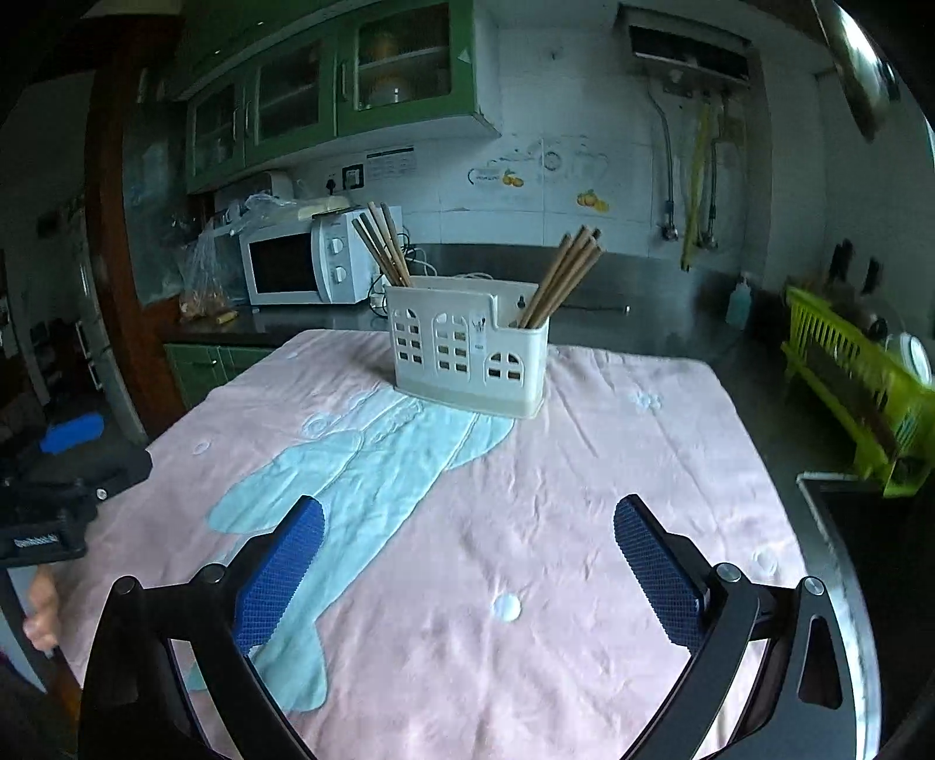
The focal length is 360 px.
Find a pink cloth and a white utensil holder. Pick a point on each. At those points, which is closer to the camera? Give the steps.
Pink cloth: at (426, 674), depth ≈ 17.5 cm
White utensil holder: at (459, 355), depth ≈ 40.6 cm
Comparison: 17.5 < 40.6
Closer: pink cloth
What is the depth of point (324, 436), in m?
0.394
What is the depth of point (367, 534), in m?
0.276
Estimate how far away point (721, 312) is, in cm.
88.2
